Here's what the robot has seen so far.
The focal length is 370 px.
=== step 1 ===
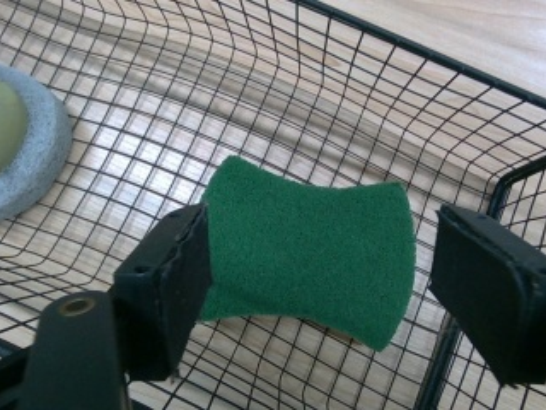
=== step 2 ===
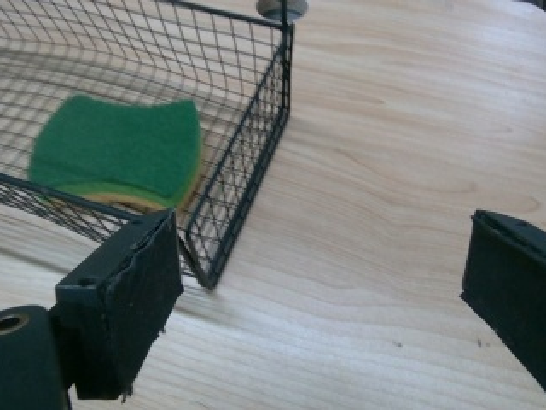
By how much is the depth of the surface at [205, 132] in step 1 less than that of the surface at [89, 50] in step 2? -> 11.3 centimetres
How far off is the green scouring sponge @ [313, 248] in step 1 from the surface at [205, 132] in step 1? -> Around 9.1 centimetres
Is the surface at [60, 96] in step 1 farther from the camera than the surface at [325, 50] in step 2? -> Nope
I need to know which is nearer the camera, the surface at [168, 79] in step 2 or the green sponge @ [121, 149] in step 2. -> The green sponge @ [121, 149] in step 2
